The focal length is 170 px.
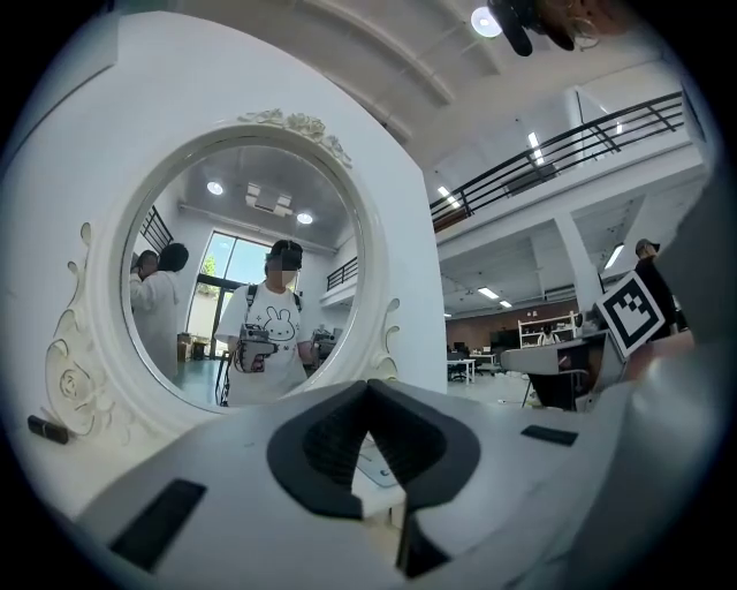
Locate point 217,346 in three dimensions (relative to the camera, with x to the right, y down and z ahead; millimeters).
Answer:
(-230, 84, 211)

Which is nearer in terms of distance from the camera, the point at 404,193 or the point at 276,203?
the point at 276,203

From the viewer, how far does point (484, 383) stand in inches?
176.76

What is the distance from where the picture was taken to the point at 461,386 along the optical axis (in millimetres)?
4494

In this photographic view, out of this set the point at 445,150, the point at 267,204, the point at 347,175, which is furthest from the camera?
the point at 445,150

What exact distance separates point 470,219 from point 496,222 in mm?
437

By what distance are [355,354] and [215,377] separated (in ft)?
0.749

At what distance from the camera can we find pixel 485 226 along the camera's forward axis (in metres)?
2.241

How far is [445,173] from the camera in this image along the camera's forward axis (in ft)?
13.179

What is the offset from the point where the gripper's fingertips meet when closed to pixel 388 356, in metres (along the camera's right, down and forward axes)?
(0.036, 0.080, 0.232)

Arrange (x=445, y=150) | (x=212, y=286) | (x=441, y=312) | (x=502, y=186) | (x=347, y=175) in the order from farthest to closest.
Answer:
(x=445, y=150)
(x=502, y=186)
(x=441, y=312)
(x=347, y=175)
(x=212, y=286)

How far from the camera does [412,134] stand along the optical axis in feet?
12.045

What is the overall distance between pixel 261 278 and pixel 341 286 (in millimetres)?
153

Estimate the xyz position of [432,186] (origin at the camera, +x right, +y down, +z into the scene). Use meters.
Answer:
(1.899, -3.091, 4.445)

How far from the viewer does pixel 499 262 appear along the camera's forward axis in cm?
306.4

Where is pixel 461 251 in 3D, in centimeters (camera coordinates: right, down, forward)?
(151.1, -64.6, 256.4)

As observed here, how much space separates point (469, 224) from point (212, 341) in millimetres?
3106

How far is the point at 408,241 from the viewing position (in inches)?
22.68

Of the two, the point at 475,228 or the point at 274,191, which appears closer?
the point at 274,191

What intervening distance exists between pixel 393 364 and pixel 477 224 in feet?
9.199

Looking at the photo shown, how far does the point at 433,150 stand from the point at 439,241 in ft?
8.688

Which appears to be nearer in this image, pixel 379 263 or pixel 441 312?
pixel 379 263

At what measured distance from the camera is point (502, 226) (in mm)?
2010

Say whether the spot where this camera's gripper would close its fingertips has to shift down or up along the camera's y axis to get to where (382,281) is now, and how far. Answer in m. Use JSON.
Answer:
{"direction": "up", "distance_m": 0.075}

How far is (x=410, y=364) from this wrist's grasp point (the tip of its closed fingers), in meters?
0.385

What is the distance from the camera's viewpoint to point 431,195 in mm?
4679

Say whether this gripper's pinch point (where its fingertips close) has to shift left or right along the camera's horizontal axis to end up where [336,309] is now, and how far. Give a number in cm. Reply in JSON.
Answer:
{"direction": "left", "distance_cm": 6.8}
